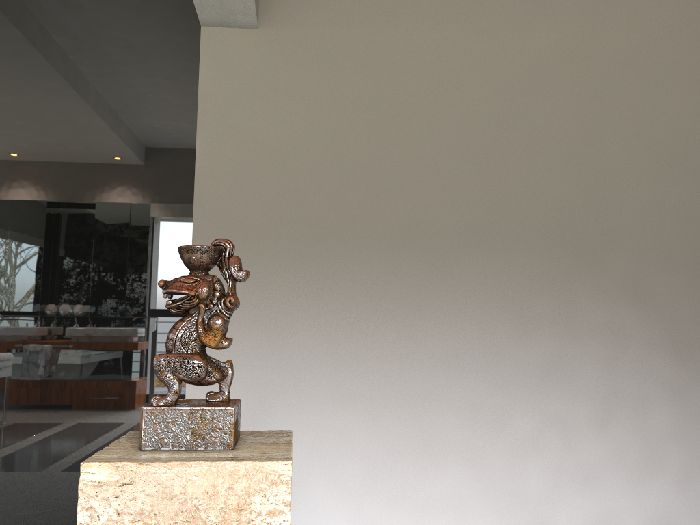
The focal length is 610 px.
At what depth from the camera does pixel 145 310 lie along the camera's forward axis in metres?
2.70

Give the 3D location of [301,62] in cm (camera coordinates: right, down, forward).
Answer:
(-23, -93, 289)

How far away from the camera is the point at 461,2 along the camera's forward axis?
9.85 ft

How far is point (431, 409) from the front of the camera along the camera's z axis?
2762 mm

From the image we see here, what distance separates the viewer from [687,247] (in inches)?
117

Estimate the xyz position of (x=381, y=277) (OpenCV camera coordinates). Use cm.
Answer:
(15, 10, 281)

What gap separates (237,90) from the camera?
285 cm

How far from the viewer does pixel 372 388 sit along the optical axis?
2.75 meters

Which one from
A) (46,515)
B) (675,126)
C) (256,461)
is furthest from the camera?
(675,126)

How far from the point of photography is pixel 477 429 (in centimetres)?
277

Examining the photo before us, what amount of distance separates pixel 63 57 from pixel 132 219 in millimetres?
824

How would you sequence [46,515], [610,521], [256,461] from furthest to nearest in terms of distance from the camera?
[610,521]
[46,515]
[256,461]

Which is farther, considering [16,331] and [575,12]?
[575,12]

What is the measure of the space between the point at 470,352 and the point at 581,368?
1.76 feet

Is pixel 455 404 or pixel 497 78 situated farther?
pixel 497 78

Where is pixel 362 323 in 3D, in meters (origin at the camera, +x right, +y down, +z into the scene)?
(0.06, 0.31, 2.78)

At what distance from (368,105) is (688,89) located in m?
1.64

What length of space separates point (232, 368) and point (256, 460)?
0.22 m

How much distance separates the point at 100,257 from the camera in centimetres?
271

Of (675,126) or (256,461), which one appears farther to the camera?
(675,126)

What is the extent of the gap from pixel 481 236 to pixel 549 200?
386 mm

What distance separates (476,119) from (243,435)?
7.17ft

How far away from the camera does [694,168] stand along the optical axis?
301 centimetres
